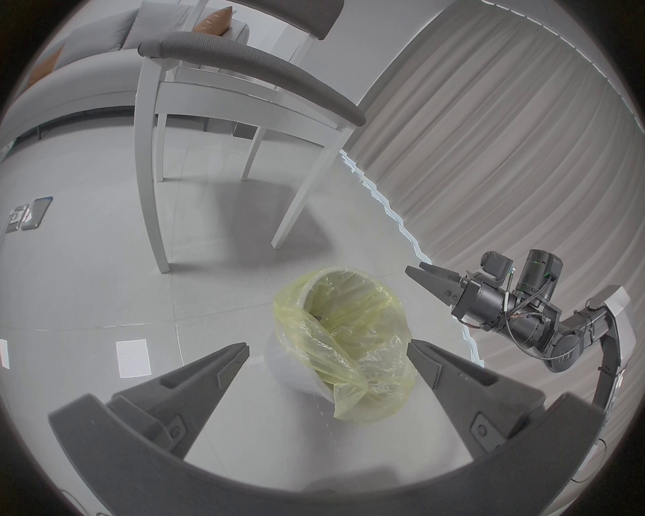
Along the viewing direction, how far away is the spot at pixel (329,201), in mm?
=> 968 millimetres
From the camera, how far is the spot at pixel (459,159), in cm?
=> 101.2 centimetres
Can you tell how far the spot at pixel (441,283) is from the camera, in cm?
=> 19.3 centimetres
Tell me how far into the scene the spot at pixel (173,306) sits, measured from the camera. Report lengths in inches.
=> 12.3 inches
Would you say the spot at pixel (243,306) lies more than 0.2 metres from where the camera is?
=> yep
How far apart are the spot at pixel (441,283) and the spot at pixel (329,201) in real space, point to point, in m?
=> 0.862 metres
